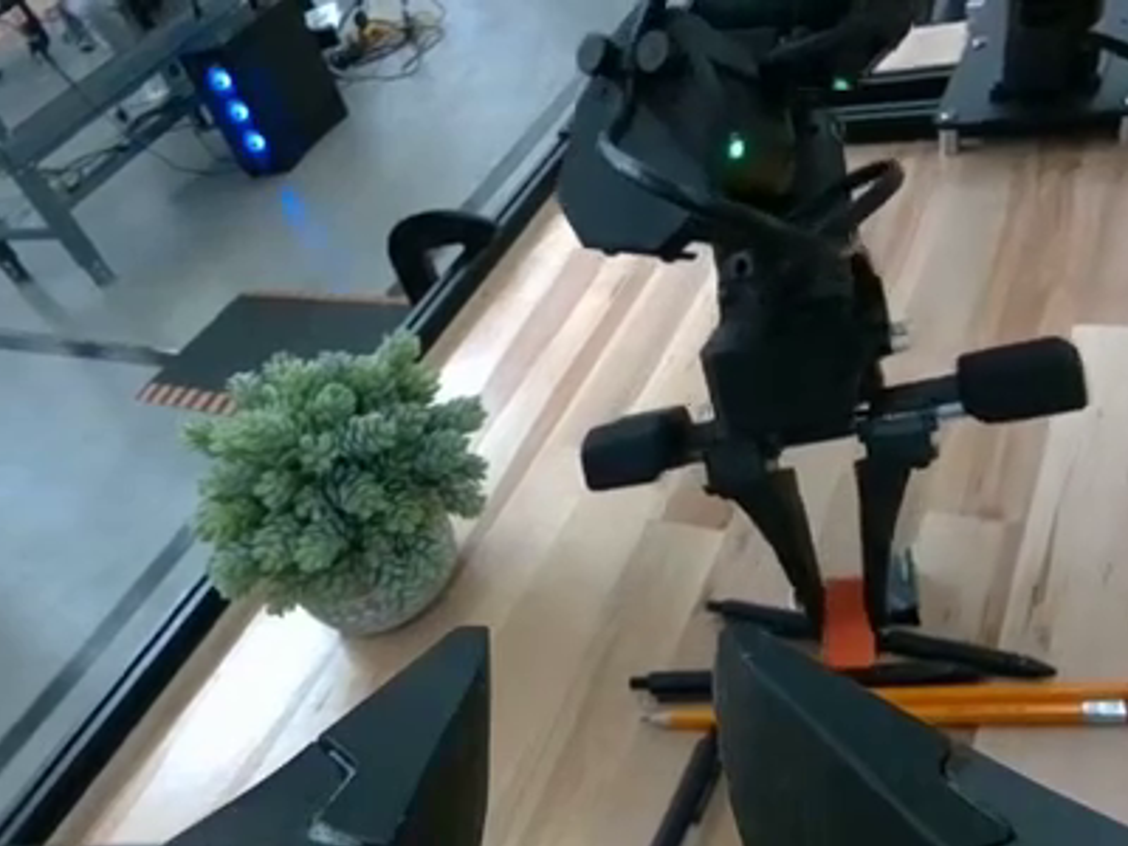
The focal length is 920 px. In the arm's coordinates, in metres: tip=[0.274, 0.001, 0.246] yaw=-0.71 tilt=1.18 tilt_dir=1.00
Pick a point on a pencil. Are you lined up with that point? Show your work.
Pencil: at (1098, 709)
Going straight down, the gripper lands: below the picture
Gap right in the picture ≈ 0.125 m
Gap up in the picture ≈ 0.130 m
Picture right, in the arm's axes = (cos(yaw), sin(yaw)) = (cos(-0.71), sin(-0.71)) = (0.758, -0.652)
Picture up, in the arm's axes = (-sin(yaw), cos(yaw)) = (0.652, 0.758)
Move = gap right × picture right + gap up × picture up = 0.125 × (0.758, -0.652) + 0.130 × (0.652, 0.758) = (0.180, 0.017) m
Goal = tip + move = (0.274, 0.001) + (0.180, 0.017) = (0.454, 0.018) m
Distance to move = √(0.180² + 0.017²) = 0.181 m
Lined up (within 0.02 m)? 0.181 ≥ 0.02, so no
